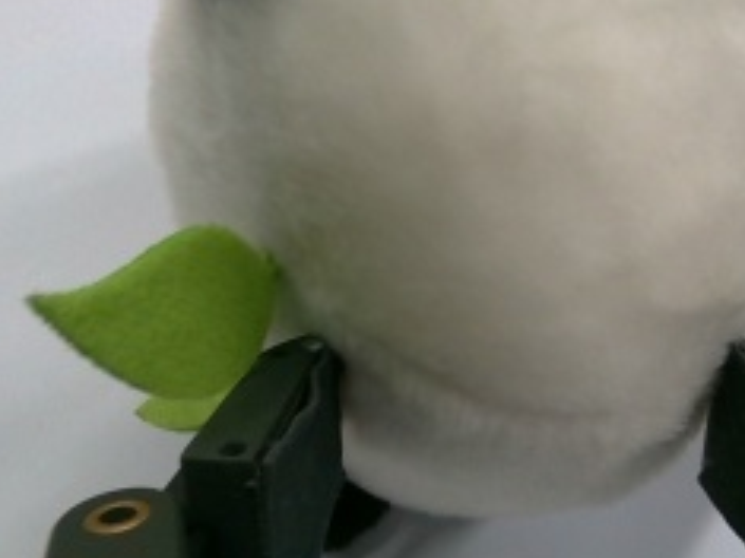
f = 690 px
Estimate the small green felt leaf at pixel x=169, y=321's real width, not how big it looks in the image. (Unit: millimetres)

26

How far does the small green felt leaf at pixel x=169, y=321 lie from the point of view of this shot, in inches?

3.3

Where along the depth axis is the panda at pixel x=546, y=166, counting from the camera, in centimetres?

8.0

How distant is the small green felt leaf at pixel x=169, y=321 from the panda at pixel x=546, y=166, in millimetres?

49

